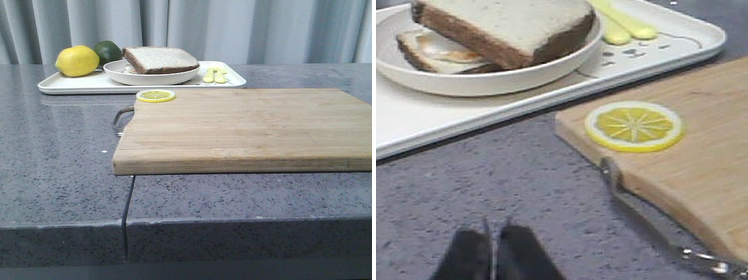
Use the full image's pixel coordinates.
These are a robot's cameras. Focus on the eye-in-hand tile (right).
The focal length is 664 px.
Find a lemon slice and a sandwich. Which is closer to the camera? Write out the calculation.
Lemon slice: pixel (636, 125), depth ≈ 40.7 cm
Sandwich: pixel (482, 37), depth ≈ 48.2 cm
Compare the depths: 40.7 < 48.2
Answer: lemon slice
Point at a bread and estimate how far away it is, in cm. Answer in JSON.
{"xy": [505, 14], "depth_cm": 51.6}
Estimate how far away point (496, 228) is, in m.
0.347
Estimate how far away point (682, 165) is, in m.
0.367
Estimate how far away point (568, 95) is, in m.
0.477
